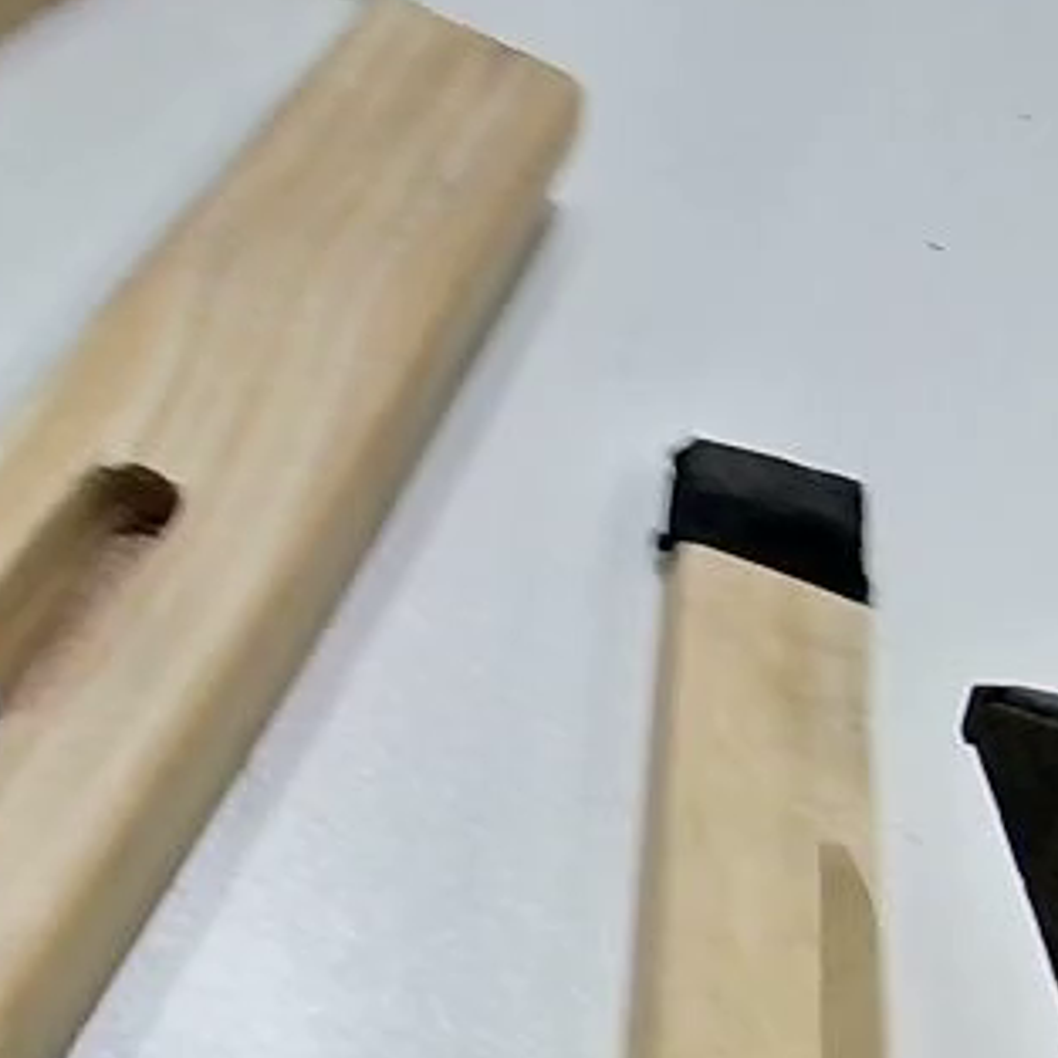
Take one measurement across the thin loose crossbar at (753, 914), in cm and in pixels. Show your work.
Actual size: about 2.5 cm
Opposite edges: (640, 914), (877, 914)
Size in pixels = 877 - 640 = 237 px
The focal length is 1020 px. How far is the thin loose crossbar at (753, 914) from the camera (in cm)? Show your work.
Distance = focal length * actual size / size in pixels = 1020 * 2.5 / 237 = 10.8 cm
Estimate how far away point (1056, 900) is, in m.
0.086
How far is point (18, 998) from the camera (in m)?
0.090
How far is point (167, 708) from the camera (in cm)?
10.4
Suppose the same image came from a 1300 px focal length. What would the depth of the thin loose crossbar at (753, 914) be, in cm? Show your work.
Distance = focal length * actual size / size in pixels = 1300 * 2.5 / 237 = 13.7 cm
